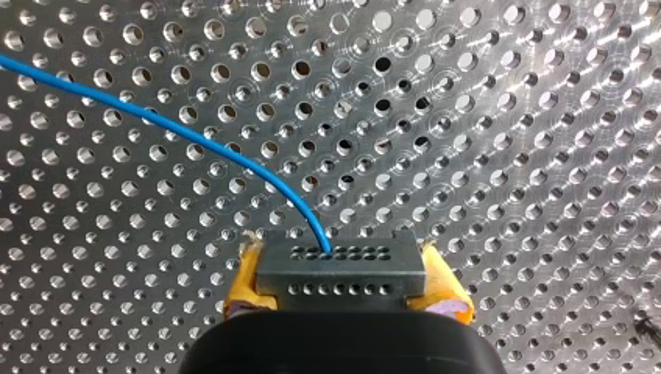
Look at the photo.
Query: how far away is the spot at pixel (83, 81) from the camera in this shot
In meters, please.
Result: ~0.240 meters
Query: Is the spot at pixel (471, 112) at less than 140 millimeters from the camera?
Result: No
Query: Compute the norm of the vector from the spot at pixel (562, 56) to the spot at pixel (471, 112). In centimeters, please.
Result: ~4.8 centimeters
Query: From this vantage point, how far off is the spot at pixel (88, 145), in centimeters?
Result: ~25.3 centimeters
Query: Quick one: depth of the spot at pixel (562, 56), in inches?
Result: ~8.8 inches
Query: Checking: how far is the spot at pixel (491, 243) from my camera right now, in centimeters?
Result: ~26.6 centimeters
